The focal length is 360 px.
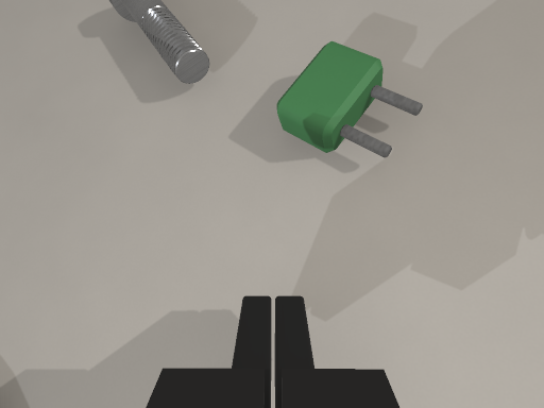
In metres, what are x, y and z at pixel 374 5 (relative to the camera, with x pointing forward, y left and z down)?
(0.154, -0.044, -0.086)

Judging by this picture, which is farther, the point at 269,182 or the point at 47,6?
the point at 47,6

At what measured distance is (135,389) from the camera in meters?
0.12

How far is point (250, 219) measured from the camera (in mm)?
128

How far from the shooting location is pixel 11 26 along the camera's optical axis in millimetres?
213

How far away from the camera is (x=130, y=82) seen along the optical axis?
0.559ft

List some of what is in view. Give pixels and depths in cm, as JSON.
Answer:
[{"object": "plug", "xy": [338, 99], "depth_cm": 11.9}, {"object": "bolt", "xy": [167, 37], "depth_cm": 14.7}]

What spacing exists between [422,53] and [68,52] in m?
0.18

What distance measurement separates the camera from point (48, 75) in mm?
187

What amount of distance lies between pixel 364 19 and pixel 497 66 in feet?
0.18

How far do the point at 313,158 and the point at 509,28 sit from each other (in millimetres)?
89

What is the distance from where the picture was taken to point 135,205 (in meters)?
0.14

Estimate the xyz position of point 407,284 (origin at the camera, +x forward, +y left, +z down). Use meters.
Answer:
(0.108, -0.041, 0.024)

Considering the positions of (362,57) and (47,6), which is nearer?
(362,57)

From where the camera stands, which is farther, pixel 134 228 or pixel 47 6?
pixel 47 6

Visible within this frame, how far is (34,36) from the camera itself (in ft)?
0.67

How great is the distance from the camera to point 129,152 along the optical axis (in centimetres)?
15.4
